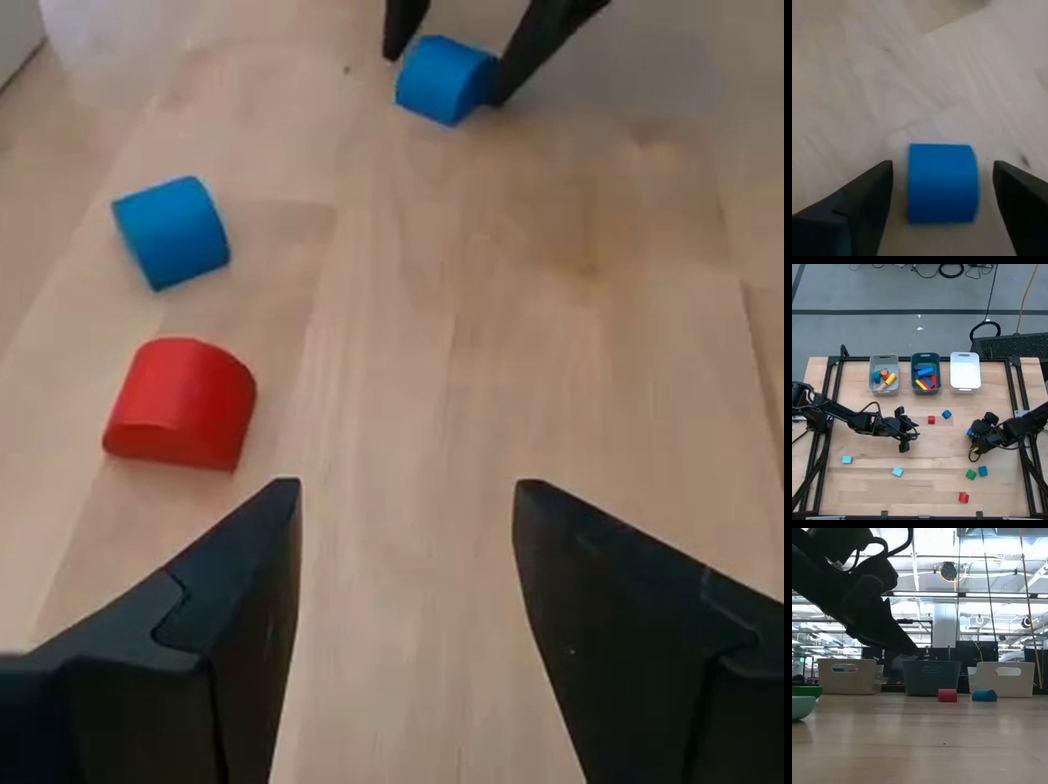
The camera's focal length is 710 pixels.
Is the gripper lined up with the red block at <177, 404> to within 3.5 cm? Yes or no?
no
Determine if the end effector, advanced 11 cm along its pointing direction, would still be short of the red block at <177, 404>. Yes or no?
no
